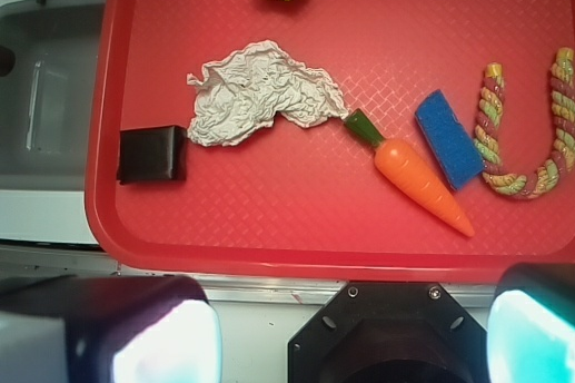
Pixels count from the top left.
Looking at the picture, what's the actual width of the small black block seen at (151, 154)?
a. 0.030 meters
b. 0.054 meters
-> b.
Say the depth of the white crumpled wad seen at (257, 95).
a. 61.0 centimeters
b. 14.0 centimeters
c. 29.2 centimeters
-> c.
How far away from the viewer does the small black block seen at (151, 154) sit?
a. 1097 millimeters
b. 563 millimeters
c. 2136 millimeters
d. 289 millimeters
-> d.
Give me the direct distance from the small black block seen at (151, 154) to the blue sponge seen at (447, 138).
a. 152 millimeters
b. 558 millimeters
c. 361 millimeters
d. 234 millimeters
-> d.
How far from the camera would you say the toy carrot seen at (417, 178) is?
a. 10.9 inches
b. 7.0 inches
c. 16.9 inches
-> a.
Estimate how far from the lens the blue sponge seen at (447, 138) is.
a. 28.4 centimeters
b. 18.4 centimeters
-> a.
